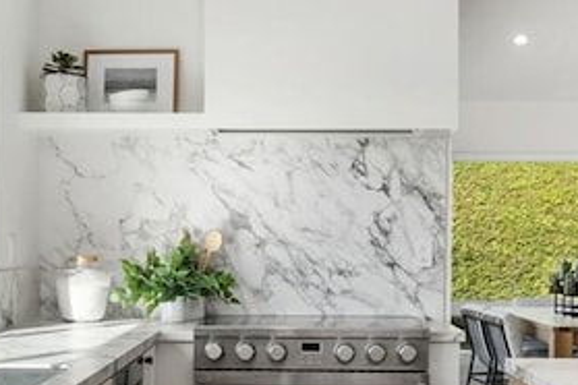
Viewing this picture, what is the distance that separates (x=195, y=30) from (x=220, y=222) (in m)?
0.86

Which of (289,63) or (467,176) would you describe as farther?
(467,176)

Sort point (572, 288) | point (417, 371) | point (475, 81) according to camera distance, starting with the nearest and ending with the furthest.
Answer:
1. point (417, 371)
2. point (572, 288)
3. point (475, 81)

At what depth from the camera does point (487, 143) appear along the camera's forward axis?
23.8ft

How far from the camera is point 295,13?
3768 mm

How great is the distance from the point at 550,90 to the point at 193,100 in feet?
12.6

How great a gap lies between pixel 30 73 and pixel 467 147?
413cm

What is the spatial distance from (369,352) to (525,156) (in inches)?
168

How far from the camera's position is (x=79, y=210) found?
4.06 metres

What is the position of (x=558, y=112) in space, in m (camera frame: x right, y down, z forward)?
(2.10, -0.62, 7.25)

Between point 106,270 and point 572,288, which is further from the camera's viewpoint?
point 572,288

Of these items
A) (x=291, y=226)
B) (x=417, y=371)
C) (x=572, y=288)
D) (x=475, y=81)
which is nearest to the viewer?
(x=417, y=371)

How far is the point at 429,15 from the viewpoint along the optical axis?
376 centimetres

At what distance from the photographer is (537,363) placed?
2.51m

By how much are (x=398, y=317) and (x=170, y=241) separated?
1.05 m

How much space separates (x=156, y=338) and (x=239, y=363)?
1.08 ft

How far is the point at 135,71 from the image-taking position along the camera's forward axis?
4050 mm

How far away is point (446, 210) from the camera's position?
3.99 metres

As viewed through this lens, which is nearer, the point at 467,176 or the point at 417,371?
the point at 417,371

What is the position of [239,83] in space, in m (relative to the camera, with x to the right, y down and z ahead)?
(-0.20, -0.44, 3.73)

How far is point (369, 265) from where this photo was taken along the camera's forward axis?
397 cm

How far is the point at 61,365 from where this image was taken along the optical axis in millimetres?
2448

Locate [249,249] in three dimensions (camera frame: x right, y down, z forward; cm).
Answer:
(-17, 25, 400)
